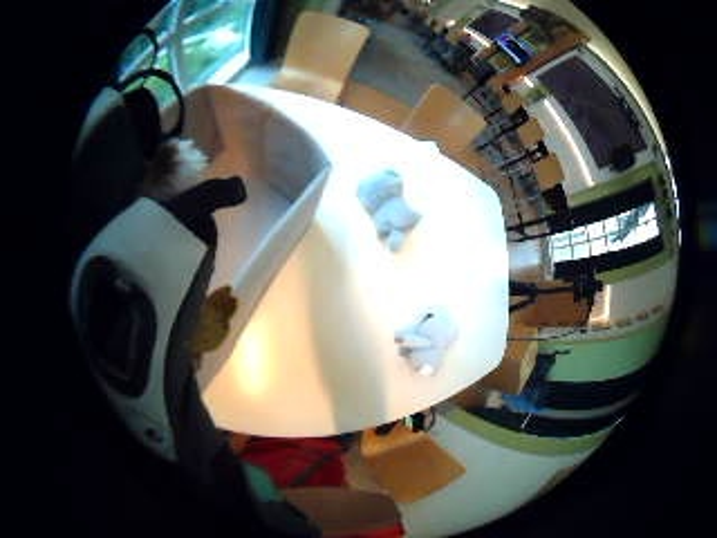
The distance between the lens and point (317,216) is 320 mm.
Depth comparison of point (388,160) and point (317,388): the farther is point (388,160).
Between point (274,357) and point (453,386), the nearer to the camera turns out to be point (274,357).
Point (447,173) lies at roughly 472 mm from the camera.
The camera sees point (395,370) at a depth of 320 mm.
